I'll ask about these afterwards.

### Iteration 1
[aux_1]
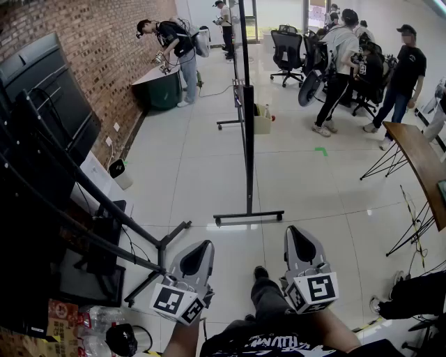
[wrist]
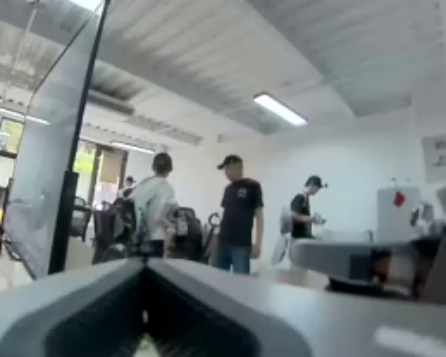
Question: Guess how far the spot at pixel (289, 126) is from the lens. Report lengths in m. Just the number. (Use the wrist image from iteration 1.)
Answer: 4.44


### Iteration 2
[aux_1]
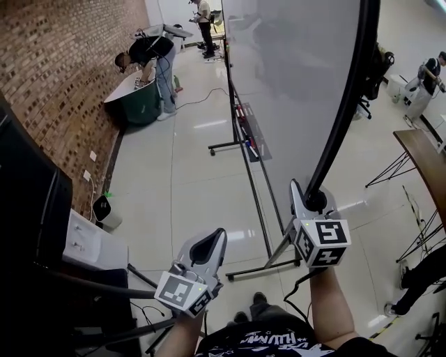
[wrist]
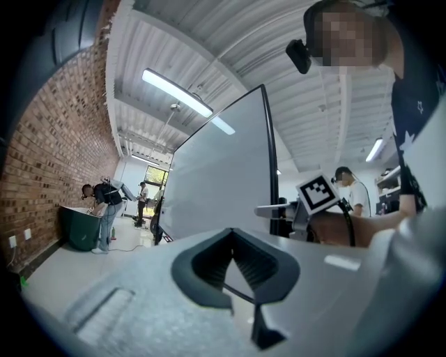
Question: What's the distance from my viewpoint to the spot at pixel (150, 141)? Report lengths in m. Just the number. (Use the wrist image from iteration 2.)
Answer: 2.65

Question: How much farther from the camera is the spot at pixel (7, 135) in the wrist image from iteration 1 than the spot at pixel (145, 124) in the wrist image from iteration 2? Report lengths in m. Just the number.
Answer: 1.19

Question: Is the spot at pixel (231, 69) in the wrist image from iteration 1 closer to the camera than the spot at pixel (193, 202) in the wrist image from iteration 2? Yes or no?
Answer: No.

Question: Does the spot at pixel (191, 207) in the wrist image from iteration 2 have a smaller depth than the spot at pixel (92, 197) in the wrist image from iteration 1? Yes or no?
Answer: Yes.

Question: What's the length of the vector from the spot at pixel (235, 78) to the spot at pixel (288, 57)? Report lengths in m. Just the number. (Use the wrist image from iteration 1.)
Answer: 0.71

